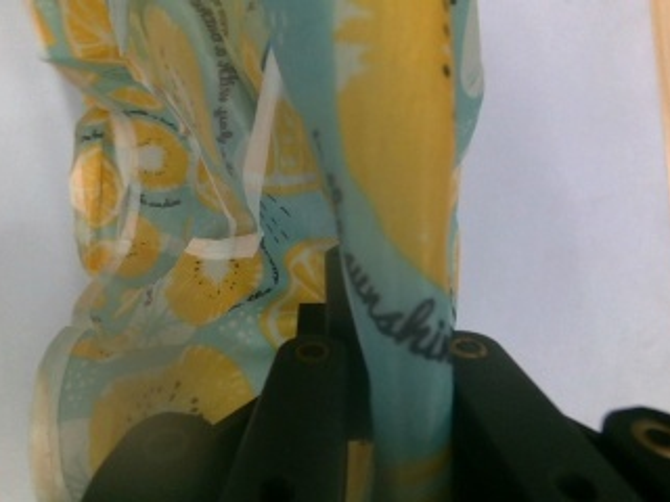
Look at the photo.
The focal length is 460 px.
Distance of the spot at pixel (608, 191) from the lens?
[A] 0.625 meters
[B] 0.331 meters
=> [B] 0.331 meters
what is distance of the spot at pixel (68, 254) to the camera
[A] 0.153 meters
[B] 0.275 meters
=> [B] 0.275 meters
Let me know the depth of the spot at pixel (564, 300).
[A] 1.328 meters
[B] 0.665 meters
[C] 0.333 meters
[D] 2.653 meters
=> [C] 0.333 meters
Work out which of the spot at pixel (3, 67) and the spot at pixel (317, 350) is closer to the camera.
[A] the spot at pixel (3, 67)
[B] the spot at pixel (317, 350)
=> [B] the spot at pixel (317, 350)
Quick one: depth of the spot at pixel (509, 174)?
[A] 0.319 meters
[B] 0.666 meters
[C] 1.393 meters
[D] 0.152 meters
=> [A] 0.319 meters
